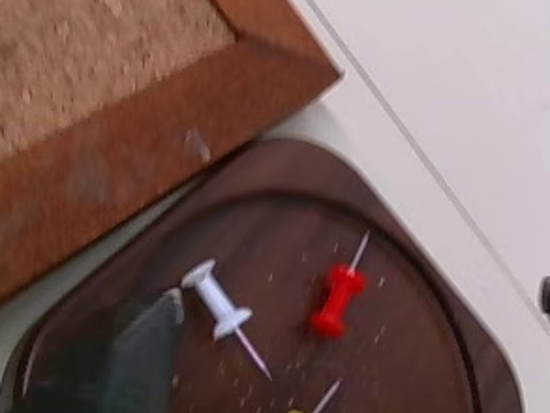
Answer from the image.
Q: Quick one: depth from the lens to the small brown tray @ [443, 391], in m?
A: The depth is 0.17 m.
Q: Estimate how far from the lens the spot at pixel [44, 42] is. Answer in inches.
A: 6 in.
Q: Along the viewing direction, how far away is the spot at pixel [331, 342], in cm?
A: Depth: 16 cm.
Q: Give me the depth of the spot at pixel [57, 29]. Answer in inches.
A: I'd estimate 6 in.
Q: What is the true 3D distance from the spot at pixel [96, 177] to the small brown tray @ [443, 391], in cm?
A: That's roughly 10 cm.
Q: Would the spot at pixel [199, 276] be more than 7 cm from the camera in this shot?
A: Yes
